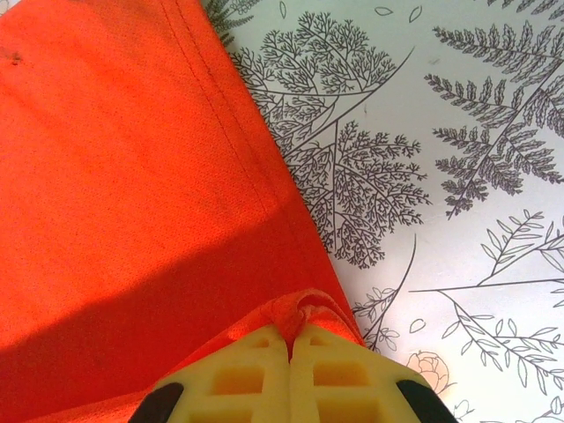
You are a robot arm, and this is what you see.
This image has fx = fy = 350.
How much greater is the camera distance to the spot at pixel 86,194 than to the spot at pixel 346,254 (millimeters)? Answer: 31
am i right that the spot at pixel 455,243 is further from camera than the spot at pixel 90,40 Answer: no
What depth does the camera see the spot at pixel 137,90 at (millimeters)? Answer: 159
distance from camera to the spot at pixel 48,186 (millimeters)? Answer: 175
The spot at pixel 505,381 — depth (millimeters)? Answer: 124
